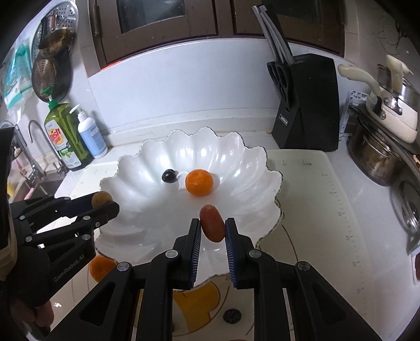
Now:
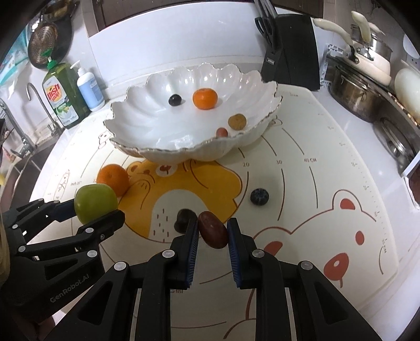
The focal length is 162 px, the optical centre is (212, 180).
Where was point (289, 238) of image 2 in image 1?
out of view
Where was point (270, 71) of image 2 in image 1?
[282, 131]
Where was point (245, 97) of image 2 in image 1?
[245, 184]
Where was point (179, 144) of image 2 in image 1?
[166, 240]
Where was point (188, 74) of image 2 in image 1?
[186, 144]
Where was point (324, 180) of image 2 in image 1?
hidden
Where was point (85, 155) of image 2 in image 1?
hidden
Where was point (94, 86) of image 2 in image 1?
[95, 133]
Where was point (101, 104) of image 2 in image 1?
[103, 151]
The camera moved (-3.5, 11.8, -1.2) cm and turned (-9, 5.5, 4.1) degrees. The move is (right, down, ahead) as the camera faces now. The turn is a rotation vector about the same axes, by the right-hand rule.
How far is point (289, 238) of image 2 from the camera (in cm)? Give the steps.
Same point in image 1: out of view, so can't triangulate
Depth: about 15.7 cm
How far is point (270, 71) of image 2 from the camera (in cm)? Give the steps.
Same point in image 1: (282, 131)
Lens distortion: too large to triangulate
Depth: about 33.4 cm
